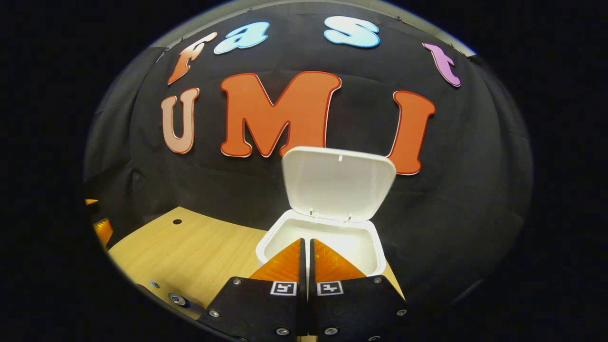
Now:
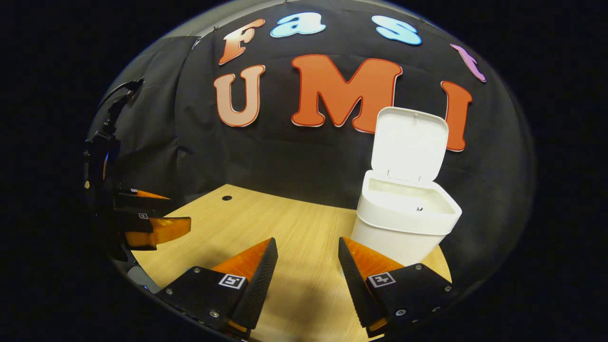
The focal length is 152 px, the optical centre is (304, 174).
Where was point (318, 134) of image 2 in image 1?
[249, 163]
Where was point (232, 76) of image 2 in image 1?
[174, 98]
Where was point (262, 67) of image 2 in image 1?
[196, 91]
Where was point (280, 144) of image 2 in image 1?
[214, 172]
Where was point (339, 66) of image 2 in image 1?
[267, 85]
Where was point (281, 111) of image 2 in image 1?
[215, 138]
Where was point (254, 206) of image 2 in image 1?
[199, 231]
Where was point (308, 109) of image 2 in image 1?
[235, 138]
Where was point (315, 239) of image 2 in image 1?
[249, 268]
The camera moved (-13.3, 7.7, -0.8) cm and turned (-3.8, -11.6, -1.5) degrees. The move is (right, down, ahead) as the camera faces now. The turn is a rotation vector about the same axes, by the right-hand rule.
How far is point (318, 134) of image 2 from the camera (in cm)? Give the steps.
Same point in image 1: (249, 163)
Lens distortion: too large to triangulate
Estimated depth ≈ 48.5 cm
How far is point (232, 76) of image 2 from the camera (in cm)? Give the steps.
Same point in image 1: (174, 98)
Lens distortion: too large to triangulate
Estimated depth ≈ 44.2 cm
